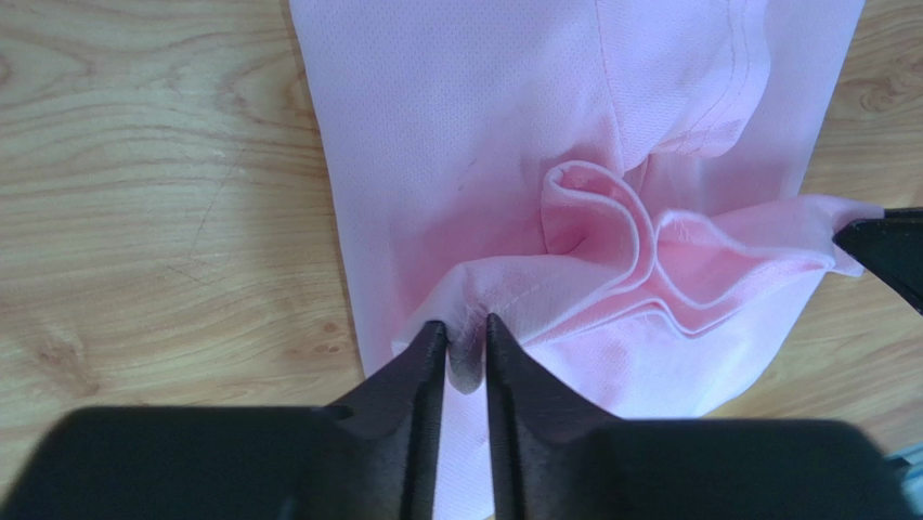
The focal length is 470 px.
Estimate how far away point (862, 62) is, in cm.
21.8
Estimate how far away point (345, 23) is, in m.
0.140
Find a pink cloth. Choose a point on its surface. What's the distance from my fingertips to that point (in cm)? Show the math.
Where the fingertips would meet: at (465, 322), depth ≈ 14.9 cm
Pink cloth: at (569, 138), depth ≈ 16.9 cm
Ahead = object depth − fingertip depth = 16.9 − 14.9 = 2.0 cm
Right of the fingertips ≈ 3.7 cm
Down from the fingertips ≈ -6.4 cm
Straight-line distance = √(ahead² + right² + down²) = √(2.0² + 3.7² + (-6.4)²) = 7.7 cm
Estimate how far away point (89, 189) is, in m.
0.143
